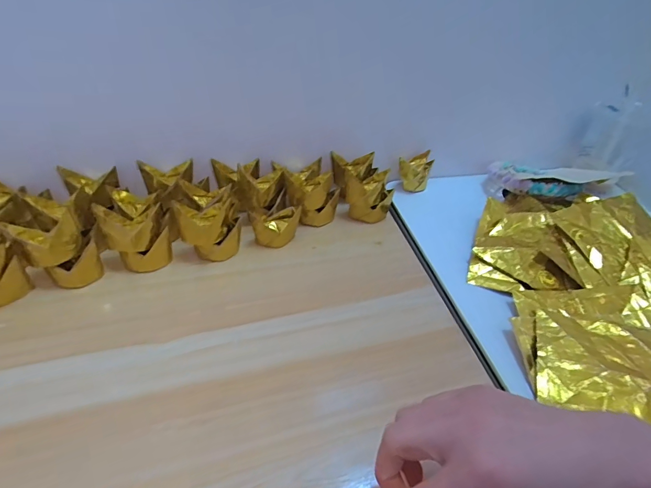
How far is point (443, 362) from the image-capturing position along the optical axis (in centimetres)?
35.2

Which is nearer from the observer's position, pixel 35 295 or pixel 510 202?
pixel 35 295

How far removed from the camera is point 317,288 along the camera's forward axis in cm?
43.3

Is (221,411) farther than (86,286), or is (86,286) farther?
(86,286)

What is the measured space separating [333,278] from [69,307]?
26.5 cm

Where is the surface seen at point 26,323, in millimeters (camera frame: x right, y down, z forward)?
(-275, 74, 379)

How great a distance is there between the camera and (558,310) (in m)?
0.375

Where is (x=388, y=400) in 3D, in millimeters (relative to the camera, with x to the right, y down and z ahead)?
(54, 132, 322)

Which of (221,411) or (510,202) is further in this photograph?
(510,202)

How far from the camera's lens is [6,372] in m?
0.343

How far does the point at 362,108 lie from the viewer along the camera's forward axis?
936 mm

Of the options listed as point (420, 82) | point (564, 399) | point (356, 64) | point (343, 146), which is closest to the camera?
point (564, 399)

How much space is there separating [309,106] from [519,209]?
0.688 meters

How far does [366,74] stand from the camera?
90.0 centimetres

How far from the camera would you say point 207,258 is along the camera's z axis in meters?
0.435

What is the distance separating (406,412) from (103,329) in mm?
304

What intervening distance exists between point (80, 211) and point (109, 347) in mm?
145

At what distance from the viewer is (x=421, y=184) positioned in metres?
0.538

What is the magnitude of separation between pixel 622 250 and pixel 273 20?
2.941 ft

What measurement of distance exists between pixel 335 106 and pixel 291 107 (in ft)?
0.413

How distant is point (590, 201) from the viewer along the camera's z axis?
471 mm

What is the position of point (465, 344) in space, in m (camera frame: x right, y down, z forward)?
(0.137, 0.097, 0.365)

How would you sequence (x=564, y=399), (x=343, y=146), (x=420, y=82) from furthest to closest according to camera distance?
(x=343, y=146)
(x=420, y=82)
(x=564, y=399)
